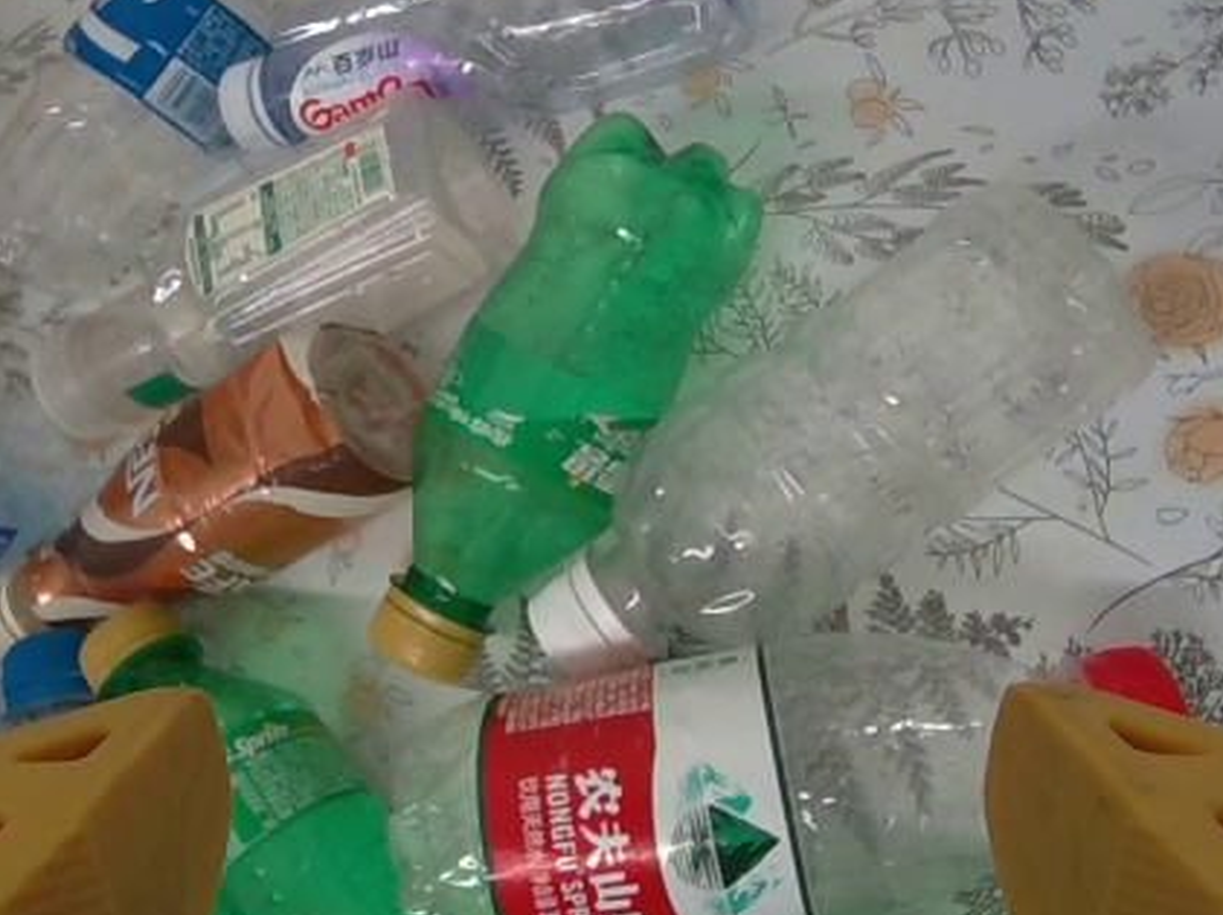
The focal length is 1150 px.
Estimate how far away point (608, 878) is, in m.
0.237
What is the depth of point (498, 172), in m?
0.392
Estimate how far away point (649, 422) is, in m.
0.303
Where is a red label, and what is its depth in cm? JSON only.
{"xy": [570, 753], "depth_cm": 24.7}
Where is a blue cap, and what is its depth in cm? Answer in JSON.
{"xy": [39, 663], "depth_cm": 34.7}
